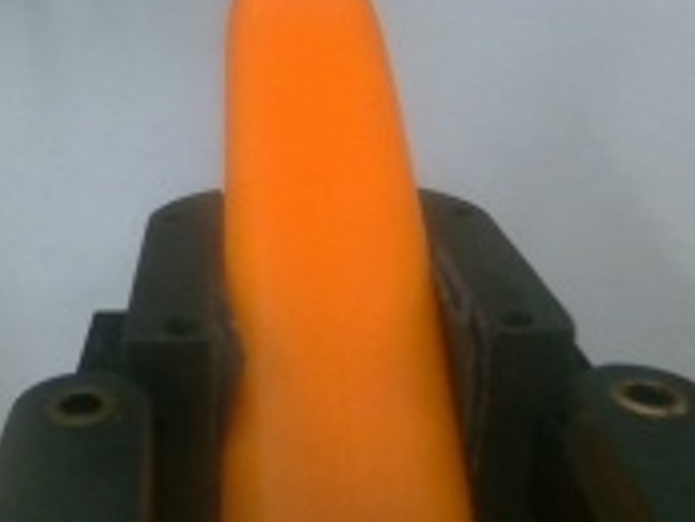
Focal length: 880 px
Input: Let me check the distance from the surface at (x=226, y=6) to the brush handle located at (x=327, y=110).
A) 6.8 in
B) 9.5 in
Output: A) 6.8 in
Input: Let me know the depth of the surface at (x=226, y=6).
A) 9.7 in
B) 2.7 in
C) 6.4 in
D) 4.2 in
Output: A) 9.7 in
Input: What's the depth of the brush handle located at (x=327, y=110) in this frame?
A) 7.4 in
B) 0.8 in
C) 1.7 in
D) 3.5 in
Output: D) 3.5 in
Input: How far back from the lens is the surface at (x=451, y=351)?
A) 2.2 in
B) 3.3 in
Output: B) 3.3 in
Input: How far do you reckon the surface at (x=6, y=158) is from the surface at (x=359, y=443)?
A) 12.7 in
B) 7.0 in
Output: B) 7.0 in
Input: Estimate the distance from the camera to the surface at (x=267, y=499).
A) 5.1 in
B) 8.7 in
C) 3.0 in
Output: C) 3.0 in
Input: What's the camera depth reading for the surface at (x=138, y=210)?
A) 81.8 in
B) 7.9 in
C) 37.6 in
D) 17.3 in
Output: B) 7.9 in
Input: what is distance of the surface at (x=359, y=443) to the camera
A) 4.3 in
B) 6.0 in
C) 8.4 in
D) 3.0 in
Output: D) 3.0 in
